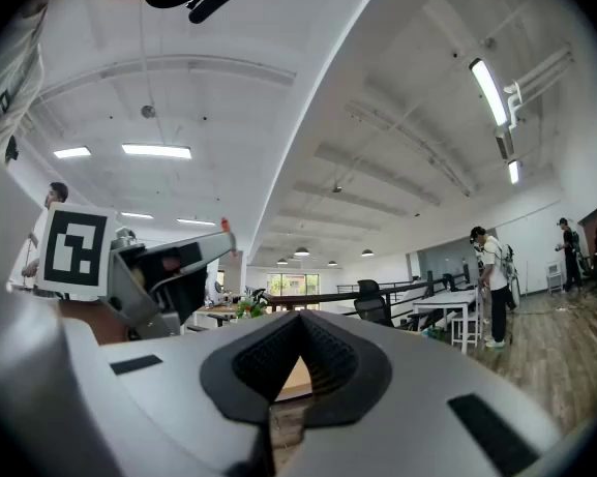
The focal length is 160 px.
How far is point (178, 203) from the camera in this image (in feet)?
15.822

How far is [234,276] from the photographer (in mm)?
5987

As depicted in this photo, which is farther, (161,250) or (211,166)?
(211,166)

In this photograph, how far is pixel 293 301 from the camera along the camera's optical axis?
1.452m

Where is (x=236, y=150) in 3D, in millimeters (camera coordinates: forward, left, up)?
(2920, 1321, 1862)

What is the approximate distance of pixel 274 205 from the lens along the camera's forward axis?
2.112m

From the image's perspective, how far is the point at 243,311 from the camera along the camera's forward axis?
931 millimetres

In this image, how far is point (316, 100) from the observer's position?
0.764 meters

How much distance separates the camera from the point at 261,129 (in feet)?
8.107

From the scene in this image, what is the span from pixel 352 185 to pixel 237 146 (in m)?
3.145

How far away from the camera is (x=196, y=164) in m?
3.158

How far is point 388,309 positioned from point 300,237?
6079 millimetres

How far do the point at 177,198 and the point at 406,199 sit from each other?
25.807 ft

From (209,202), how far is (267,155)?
9.966ft

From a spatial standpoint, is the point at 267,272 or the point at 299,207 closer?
the point at 299,207

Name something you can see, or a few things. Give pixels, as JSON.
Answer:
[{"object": "shrimp", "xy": [226, 222]}]

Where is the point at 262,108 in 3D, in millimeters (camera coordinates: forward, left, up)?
(2051, 591, 2112)

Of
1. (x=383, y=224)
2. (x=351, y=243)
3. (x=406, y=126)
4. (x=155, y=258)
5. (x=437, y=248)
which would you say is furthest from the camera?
(x=351, y=243)
